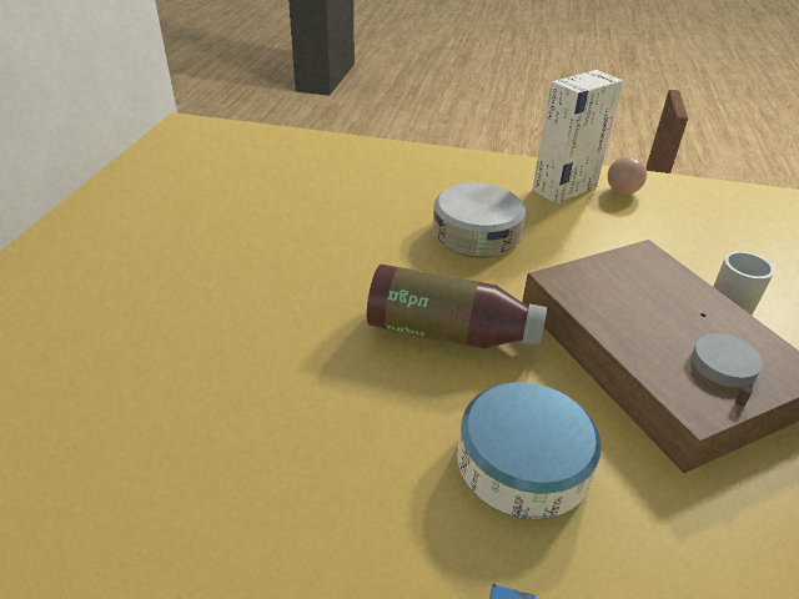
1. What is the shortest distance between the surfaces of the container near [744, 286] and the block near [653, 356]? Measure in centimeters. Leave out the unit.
1.7
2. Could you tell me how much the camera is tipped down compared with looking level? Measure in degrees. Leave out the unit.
39
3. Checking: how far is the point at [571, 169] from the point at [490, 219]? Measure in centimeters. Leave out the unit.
13.4
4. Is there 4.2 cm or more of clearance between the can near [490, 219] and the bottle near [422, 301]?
yes
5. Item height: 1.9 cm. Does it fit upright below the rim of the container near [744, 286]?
yes
